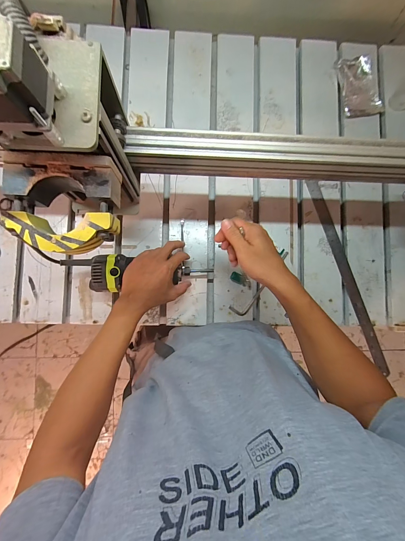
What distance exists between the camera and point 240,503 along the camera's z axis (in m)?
0.18

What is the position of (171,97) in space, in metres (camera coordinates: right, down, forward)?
(-0.073, -0.407, 0.586)

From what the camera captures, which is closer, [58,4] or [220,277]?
[220,277]

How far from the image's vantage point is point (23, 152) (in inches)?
10.71

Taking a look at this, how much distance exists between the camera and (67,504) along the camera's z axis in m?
0.25

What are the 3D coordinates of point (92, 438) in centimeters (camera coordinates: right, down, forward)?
(-14.7, 22.3, 33.2)

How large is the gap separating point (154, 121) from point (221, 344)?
517mm

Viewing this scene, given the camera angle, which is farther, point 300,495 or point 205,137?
point 205,137

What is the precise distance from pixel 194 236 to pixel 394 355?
1445 mm

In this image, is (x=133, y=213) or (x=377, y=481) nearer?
(x=377, y=481)

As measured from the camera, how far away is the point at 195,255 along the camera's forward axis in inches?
22.18

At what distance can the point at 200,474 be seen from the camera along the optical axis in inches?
7.69

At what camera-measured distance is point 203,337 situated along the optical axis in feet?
1.43

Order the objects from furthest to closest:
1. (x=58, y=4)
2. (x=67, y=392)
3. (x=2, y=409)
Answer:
(x=2, y=409)
(x=58, y=4)
(x=67, y=392)

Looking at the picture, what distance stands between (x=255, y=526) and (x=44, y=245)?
0.30 metres

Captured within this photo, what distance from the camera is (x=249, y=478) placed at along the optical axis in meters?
0.19

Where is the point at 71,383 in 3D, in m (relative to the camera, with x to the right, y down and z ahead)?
(-0.181, 0.156, 0.345)

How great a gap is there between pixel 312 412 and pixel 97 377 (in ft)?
0.94

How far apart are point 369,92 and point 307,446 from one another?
75.4 cm

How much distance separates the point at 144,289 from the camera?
44.8 centimetres

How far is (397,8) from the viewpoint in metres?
0.71

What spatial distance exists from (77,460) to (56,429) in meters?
0.05

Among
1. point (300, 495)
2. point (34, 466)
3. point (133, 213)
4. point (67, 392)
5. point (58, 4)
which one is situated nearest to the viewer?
point (300, 495)
